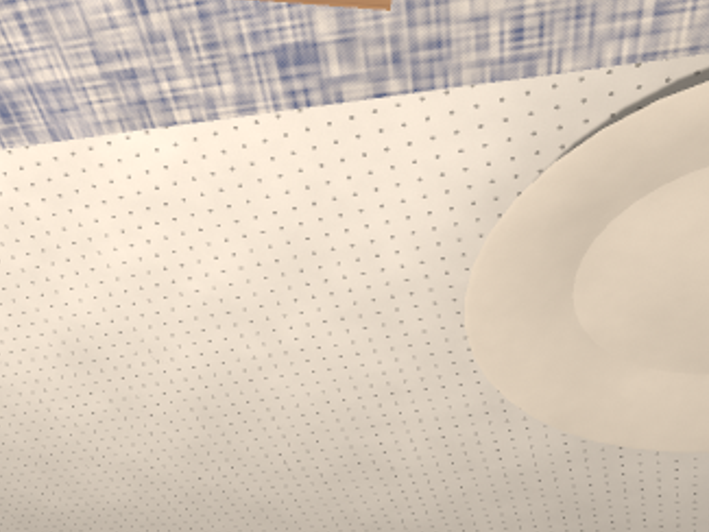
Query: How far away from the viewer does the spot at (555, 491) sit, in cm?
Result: 59.3cm.
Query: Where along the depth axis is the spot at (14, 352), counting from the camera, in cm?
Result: 51.3cm.
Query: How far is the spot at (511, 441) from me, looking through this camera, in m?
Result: 0.554m.
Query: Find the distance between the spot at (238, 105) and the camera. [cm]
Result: 37.9cm.
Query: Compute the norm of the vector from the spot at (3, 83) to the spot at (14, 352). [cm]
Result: 21.0cm.
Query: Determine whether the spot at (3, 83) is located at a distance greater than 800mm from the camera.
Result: No.
